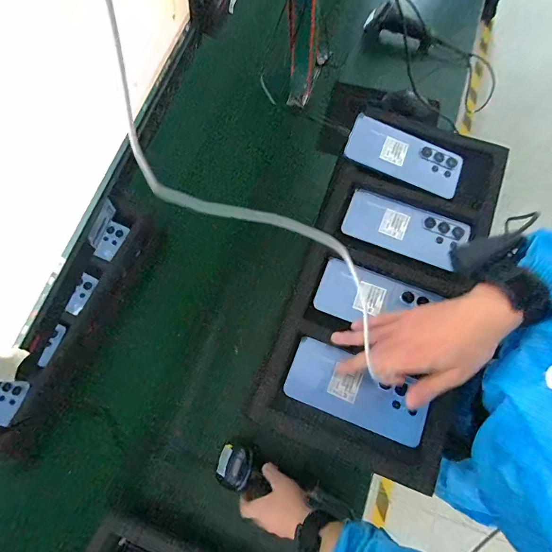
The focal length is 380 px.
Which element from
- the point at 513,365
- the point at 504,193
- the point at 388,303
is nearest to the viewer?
the point at 513,365

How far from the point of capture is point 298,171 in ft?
1.767

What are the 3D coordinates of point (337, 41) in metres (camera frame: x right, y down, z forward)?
(0.165, -0.628, 1.007)

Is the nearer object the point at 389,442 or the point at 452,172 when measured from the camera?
the point at 389,442

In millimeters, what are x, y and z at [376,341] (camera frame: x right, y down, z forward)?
(115, 74, 427)

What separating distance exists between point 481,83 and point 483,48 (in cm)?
54.5

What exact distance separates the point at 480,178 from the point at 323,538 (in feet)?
1.714

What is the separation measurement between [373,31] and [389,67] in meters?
0.099

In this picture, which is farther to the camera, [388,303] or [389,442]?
[388,303]

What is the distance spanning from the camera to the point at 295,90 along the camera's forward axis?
86.8 cm

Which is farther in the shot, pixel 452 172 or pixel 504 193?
pixel 504 193

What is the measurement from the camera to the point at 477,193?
1.815 feet

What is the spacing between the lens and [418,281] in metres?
0.503

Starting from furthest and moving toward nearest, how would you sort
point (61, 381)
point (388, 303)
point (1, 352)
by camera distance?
point (61, 381) > point (388, 303) > point (1, 352)

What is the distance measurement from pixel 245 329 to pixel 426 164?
1.326ft

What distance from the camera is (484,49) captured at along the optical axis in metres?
1.881

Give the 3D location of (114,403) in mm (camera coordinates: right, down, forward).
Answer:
(-281, 222, 653)

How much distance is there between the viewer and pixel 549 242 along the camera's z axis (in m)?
0.346

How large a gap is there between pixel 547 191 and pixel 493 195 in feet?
3.818

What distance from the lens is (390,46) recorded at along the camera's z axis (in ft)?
3.100

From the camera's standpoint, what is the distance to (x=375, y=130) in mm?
560

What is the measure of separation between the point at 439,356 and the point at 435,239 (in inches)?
7.88

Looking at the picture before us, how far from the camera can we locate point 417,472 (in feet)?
1.374
